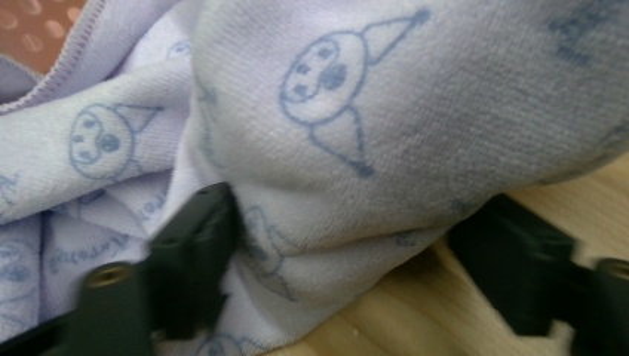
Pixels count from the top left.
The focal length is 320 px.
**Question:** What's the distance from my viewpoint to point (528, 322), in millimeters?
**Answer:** Roughly 72 millimeters

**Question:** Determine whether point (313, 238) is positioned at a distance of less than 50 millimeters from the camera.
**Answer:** No

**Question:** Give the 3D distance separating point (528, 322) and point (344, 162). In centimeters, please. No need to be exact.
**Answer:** Roughly 6 centimeters

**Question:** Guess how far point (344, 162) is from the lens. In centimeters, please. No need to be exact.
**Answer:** Roughly 7 centimeters

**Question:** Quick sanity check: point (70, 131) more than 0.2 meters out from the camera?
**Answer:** No

